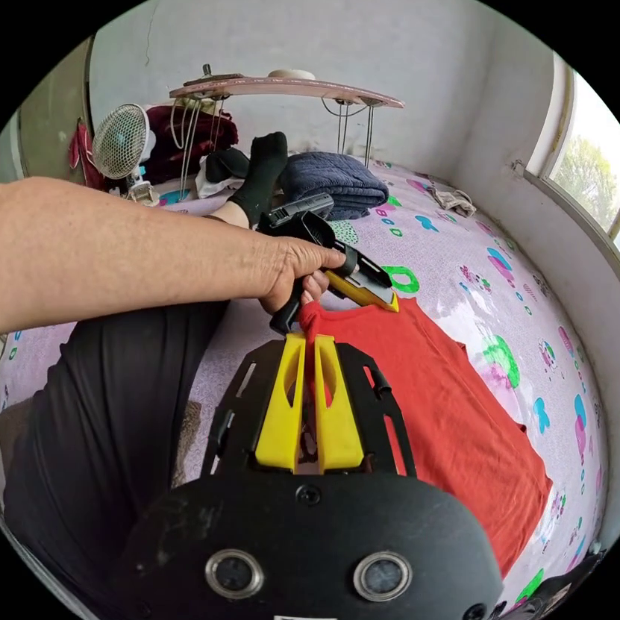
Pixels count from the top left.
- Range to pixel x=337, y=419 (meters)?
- 0.069 meters
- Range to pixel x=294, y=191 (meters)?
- 0.486 meters
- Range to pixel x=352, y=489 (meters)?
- 0.040 meters
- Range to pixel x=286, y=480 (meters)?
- 0.043 meters
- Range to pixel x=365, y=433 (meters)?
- 0.062 meters
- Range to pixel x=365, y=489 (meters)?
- 0.040 meters
